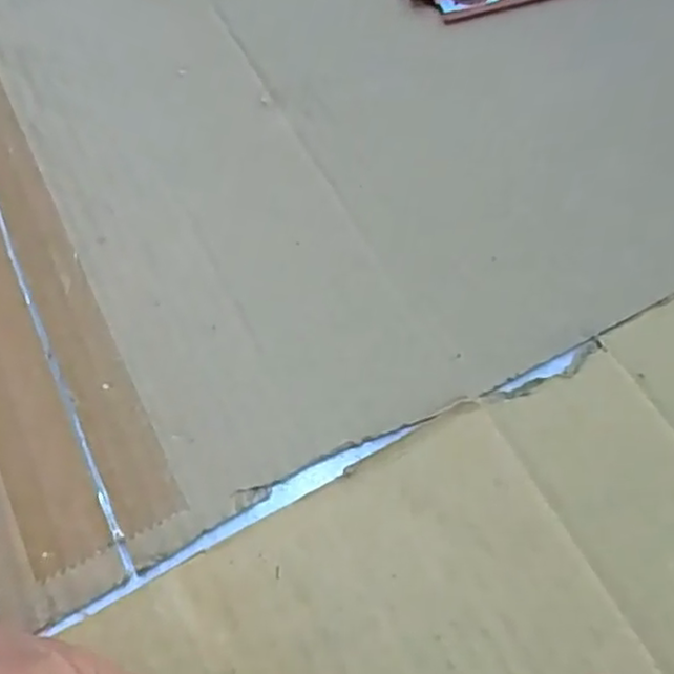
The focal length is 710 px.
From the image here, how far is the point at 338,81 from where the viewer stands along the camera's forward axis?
0.869 ft

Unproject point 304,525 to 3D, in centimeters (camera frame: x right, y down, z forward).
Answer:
(-0.9, 5.3, 20.5)

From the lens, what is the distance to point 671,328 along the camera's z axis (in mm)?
233

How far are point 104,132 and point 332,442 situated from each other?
0.143 m

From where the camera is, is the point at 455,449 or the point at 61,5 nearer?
the point at 455,449

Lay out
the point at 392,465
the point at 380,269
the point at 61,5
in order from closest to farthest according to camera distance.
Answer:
the point at 392,465 < the point at 380,269 < the point at 61,5

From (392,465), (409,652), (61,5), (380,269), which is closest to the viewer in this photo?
(409,652)

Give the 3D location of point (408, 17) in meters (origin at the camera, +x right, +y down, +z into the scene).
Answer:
(0.030, -0.132, 0.286)

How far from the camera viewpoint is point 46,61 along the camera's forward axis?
0.272m

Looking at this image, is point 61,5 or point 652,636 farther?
point 61,5

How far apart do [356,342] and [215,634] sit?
0.093 metres

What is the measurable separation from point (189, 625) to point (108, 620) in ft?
0.071

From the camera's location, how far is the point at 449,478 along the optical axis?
21.2cm

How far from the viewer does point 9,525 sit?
0.203 metres

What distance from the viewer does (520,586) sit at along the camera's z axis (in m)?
0.200

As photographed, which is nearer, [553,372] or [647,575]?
[647,575]

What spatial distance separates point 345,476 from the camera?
211 millimetres

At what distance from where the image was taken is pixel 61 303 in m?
0.231

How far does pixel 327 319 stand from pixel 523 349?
63 mm

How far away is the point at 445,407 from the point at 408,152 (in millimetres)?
92

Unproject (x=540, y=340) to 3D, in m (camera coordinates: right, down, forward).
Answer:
(0.065, 0.001, 0.230)

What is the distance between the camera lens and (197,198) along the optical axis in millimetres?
245

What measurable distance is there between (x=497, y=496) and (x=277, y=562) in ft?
0.216
